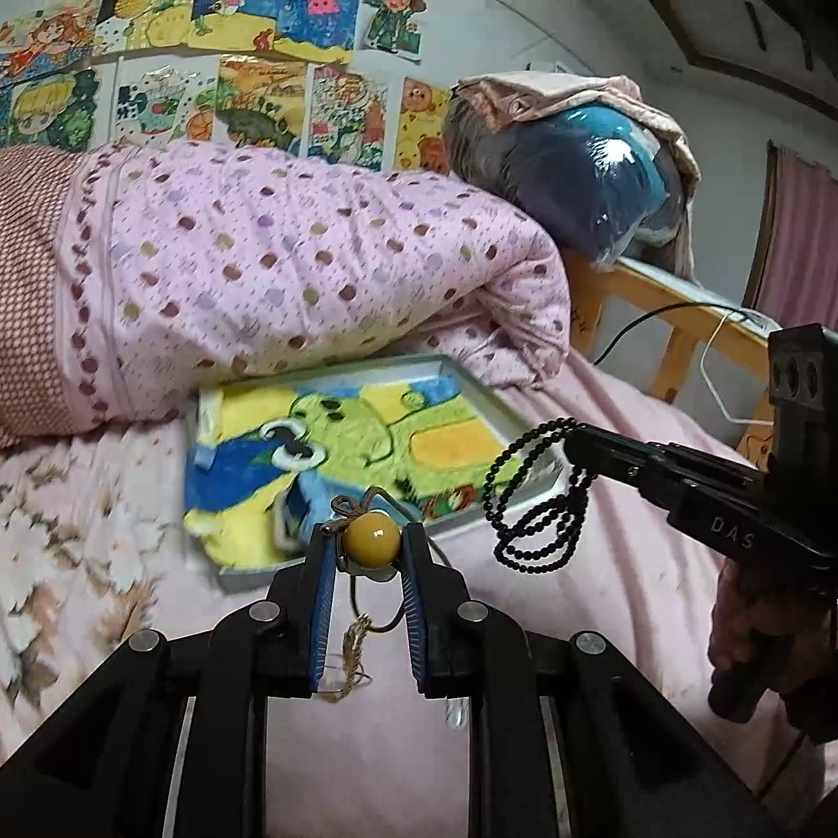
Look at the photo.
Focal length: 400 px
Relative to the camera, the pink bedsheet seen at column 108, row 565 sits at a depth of 267 mm.
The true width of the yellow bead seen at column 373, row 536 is 16 mm.
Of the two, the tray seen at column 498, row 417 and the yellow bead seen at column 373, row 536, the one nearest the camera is the yellow bead.
